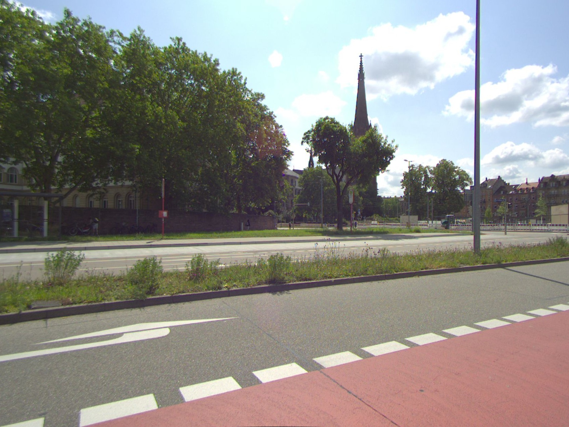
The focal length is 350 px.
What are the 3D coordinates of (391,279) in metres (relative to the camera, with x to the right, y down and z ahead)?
(2.41, 1.44, 7.93)

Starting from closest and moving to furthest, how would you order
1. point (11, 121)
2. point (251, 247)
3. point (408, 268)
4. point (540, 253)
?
1. point (408, 268)
2. point (540, 253)
3. point (251, 247)
4. point (11, 121)

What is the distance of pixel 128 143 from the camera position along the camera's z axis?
25.5 metres

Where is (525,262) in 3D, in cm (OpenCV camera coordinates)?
(776, 151, 1130)

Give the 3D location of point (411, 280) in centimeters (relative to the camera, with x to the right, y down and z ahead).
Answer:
(289, 146, 796)

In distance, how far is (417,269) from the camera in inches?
354

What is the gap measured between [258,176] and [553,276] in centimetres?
3569

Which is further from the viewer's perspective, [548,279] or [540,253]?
[540,253]

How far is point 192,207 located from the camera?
39614mm

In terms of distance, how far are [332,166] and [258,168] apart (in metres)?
10.8

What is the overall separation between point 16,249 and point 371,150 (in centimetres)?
2762

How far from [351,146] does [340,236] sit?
958 centimetres

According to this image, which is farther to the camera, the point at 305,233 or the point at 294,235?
the point at 305,233

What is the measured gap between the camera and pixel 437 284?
24.9 ft

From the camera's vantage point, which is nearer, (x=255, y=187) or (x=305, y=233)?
(x=305, y=233)

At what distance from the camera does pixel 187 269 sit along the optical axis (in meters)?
7.22

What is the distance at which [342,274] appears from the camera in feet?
25.9

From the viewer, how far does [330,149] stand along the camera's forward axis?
33.6 metres

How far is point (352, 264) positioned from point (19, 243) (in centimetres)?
1617

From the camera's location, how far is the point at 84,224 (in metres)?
29.3

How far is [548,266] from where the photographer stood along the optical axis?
10.6 meters

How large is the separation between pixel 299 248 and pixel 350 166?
18937mm

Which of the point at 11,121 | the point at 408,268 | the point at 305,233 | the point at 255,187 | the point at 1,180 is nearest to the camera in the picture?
the point at 408,268
